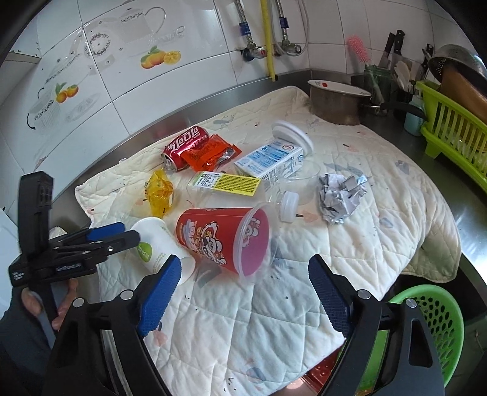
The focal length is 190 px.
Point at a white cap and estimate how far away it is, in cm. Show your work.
Position in the image: (288, 208)
Edges: (286, 222), (291, 191)
Size in the image = sqrt((291 - 286)^2 + (222 - 191)^2) = 31 px
Actual size ≈ 4.0 cm
Distance = focal length * actual size / size in the image = 190 * 4.0 / 31 = 24.5 cm
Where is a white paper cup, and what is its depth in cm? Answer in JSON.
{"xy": [158, 244], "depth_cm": 21.1}
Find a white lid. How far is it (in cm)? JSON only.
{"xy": [283, 129], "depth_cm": 30.4}
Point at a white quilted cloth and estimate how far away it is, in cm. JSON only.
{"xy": [224, 337], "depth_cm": 17.6}
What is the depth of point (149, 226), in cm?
22.8
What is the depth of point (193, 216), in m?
0.224
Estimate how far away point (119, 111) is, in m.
0.337
